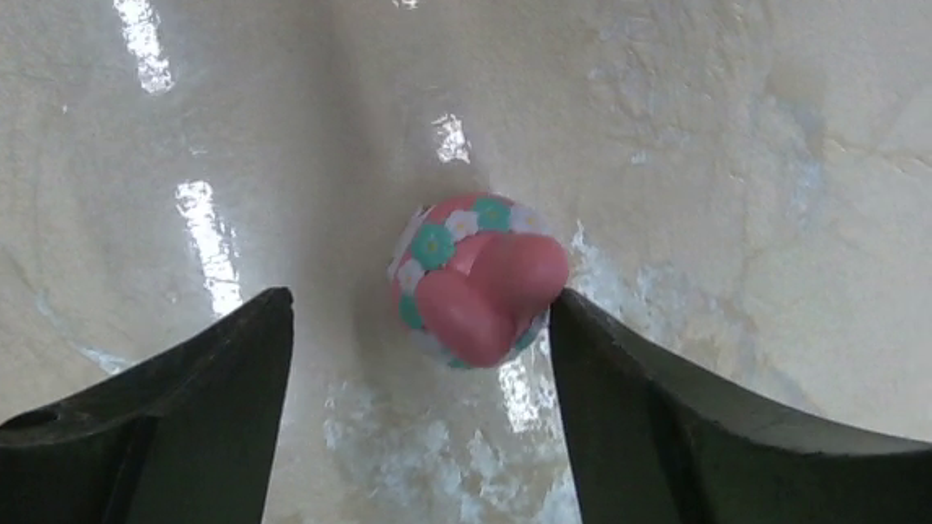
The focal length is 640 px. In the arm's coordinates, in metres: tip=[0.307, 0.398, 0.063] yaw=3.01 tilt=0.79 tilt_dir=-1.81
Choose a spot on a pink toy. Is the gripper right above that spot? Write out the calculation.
Pink toy: pixel (479, 272)
Where the gripper would land: (418, 298)
Gap right in the image ≈ 0.012 m
Gap up in the image ≈ 0.008 m
Image right, in the arm's axes = (cos(yaw), sin(yaw)) = (cos(3.01), sin(3.01)) = (-0.991, 0.131)
Image up, in the arm's axes = (-sin(yaw), cos(yaw)) = (-0.131, -0.991)
Move = gap right × image right + gap up × image up = 0.012 × (-0.991, 0.131) + 0.008 × (-0.131, -0.991) = (-0.013, -0.006) m
Target = tip + move = (0.307, 0.398) + (-0.013, -0.006) = (0.294, 0.392) m
Length of the move = √((-0.013)² + (-0.006)²) = 0.014 m
Lined up (within 0.02 m)? 0.014 < 0.02, so yes
